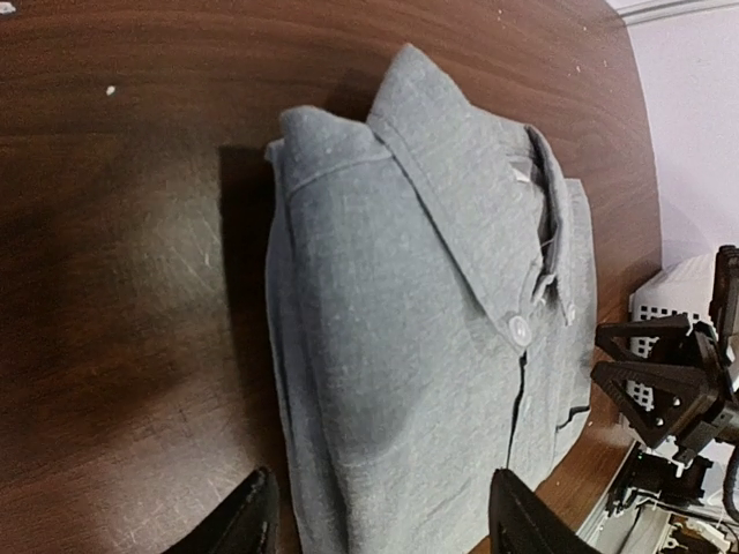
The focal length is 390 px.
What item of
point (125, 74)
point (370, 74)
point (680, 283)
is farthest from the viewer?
point (680, 283)

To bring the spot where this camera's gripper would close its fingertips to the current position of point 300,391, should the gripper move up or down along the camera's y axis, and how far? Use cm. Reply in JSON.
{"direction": "up", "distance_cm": 2.2}

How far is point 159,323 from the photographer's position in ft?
0.359

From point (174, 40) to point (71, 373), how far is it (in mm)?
114

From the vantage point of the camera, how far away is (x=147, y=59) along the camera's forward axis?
97mm

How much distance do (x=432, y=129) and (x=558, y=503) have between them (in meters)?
0.377

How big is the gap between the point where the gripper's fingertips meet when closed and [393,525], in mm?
38

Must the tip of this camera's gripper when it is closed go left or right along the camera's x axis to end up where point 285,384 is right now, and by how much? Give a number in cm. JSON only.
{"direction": "left", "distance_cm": 3.0}

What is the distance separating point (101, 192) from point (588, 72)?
41.9 centimetres

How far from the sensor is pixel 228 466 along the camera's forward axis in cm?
12.5

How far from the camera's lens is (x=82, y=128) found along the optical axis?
0.288 ft

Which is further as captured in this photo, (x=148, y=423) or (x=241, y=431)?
(x=241, y=431)

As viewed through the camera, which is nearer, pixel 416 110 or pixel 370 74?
pixel 416 110

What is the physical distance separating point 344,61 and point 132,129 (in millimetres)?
91

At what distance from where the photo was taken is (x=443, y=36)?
182 mm

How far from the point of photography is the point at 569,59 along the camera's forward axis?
0.287 metres

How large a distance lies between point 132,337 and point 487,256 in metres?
0.125

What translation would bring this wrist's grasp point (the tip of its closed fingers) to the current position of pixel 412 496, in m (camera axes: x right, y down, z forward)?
(0.011, 0.021, 0.032)

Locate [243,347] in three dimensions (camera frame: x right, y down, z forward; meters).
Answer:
(-0.047, 0.020, 0.128)

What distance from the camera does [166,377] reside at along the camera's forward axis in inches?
4.38

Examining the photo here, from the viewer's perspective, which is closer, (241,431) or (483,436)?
(241,431)

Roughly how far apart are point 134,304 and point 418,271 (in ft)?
0.293

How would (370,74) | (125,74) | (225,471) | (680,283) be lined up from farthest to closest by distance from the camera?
(680,283) > (370,74) > (225,471) > (125,74)

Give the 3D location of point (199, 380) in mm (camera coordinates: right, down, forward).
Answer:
(-60, 31, 118)

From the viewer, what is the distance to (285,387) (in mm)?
115

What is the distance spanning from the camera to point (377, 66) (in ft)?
0.509

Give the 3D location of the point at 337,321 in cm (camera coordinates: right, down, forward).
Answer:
(-1.1, 0.9, 10.1)
